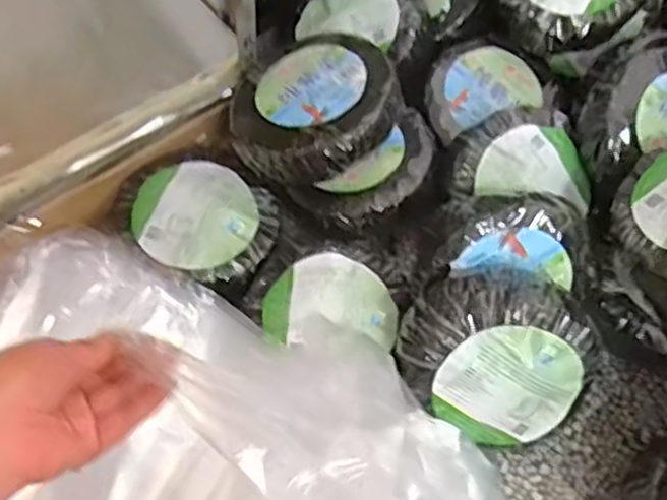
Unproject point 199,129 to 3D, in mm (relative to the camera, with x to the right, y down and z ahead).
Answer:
(-174, -157, 938)

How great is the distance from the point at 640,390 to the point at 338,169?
0.446m

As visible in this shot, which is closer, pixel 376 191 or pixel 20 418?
pixel 20 418

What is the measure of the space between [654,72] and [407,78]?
295 millimetres

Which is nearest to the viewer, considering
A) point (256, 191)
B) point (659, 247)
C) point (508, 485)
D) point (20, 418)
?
point (20, 418)

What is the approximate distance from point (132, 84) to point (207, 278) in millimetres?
336

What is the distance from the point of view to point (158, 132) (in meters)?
0.897

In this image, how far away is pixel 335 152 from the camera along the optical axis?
2.694ft

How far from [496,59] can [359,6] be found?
199mm

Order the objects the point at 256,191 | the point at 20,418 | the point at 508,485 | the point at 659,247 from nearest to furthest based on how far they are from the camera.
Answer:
the point at 20,418
the point at 659,247
the point at 508,485
the point at 256,191

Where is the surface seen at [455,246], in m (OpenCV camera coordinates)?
(0.127, -0.004, 0.769)

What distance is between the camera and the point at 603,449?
2.770 feet

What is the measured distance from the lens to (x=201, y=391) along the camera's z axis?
0.455 metres

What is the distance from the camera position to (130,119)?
2.876ft

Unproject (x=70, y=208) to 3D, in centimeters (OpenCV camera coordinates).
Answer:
(-31.7, -5.0, 86.1)

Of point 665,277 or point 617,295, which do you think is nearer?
point 665,277

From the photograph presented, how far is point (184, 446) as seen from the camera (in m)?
0.788

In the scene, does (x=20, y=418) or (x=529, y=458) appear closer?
(x=20, y=418)

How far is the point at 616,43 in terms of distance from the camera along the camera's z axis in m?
0.969

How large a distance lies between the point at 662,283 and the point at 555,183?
0.573 feet

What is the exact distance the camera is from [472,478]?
0.755 m

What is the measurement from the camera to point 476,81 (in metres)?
0.971

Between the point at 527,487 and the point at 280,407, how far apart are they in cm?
46.9
